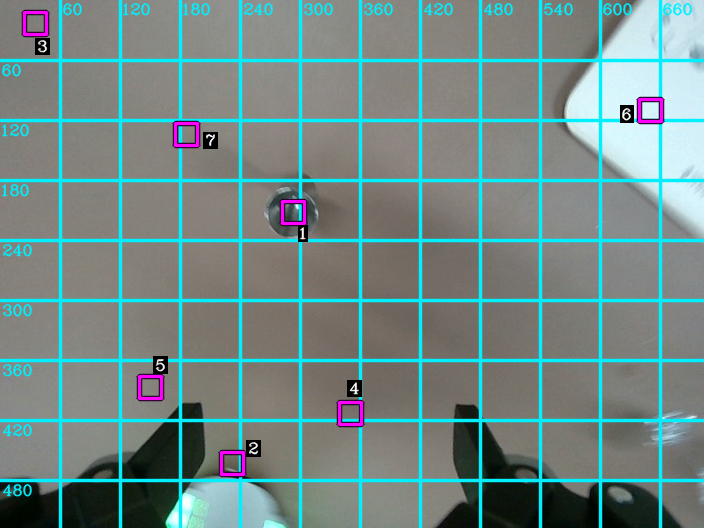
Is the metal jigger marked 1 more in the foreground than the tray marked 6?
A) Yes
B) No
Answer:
A
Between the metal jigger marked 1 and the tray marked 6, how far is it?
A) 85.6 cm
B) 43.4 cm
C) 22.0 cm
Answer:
B
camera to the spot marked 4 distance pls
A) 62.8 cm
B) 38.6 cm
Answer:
A
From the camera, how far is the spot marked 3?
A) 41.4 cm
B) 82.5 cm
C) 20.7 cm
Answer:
A
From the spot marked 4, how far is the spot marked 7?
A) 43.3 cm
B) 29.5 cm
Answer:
A
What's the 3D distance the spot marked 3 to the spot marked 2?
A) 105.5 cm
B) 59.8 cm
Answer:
B
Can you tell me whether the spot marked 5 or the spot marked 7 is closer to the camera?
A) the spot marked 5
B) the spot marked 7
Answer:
B
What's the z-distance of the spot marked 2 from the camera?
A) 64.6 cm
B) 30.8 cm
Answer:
A
